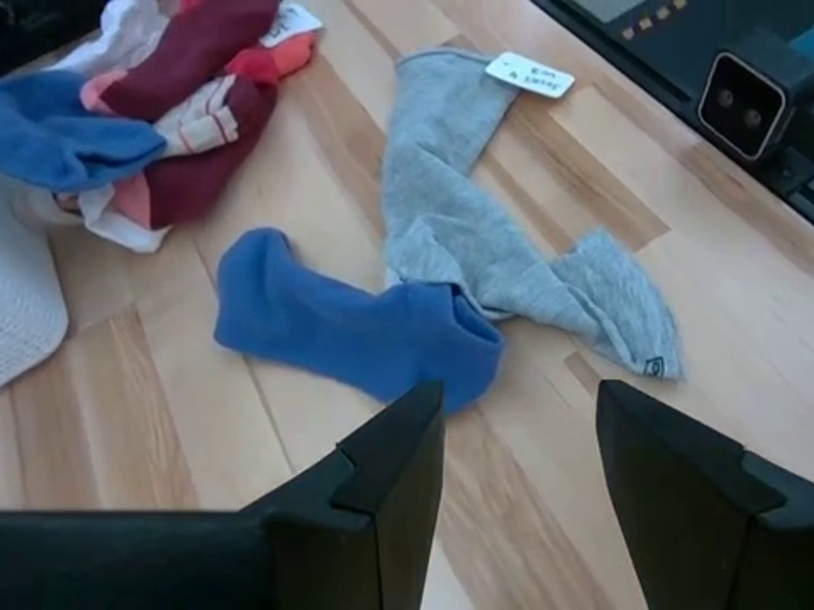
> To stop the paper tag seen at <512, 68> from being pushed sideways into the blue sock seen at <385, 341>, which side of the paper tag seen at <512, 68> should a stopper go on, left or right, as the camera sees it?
left
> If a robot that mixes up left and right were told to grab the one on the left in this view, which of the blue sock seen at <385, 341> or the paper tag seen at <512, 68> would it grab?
the paper tag
